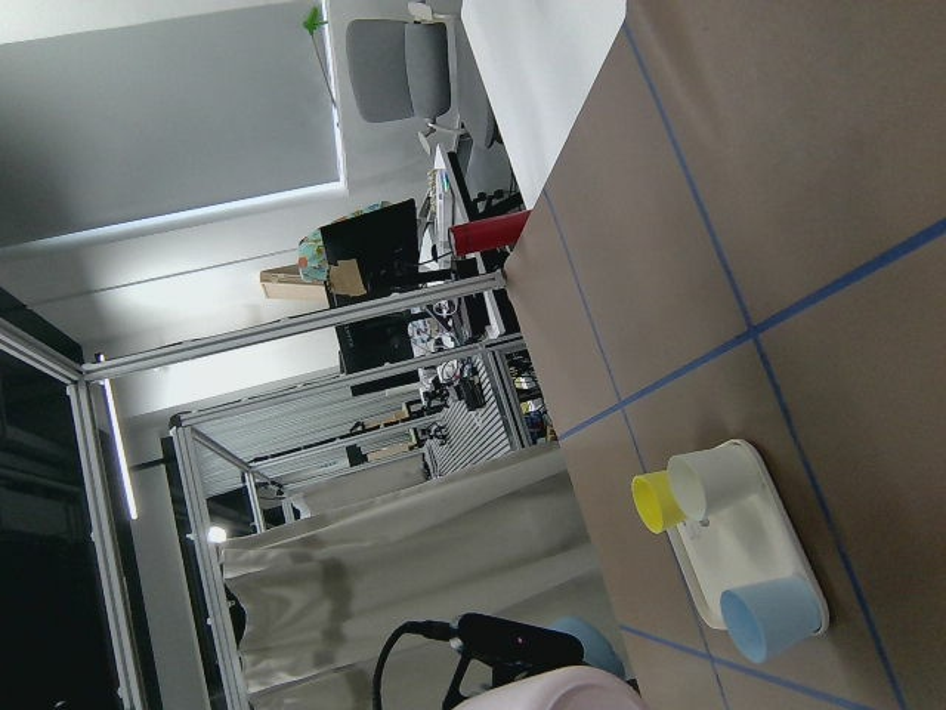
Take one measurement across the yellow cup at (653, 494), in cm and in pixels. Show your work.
Actual size ~ 7.0 cm
Endpoints: (645, 475), (667, 528)
Apparent size = sqrt((667 - 645)**2 + (528 - 475)**2) = 57 px
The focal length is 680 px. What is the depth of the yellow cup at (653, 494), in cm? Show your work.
Depth = focal length * actual size / apparent size = 680 * 7.0 / 57 = 83.5 cm
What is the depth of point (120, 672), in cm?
121.9
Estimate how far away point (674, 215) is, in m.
0.810
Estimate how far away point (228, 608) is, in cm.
181.1
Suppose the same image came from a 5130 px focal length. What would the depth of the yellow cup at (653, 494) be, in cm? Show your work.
Depth = focal length * actual size / apparent size = 5130 * 7.0 / 57 = 630.0 cm
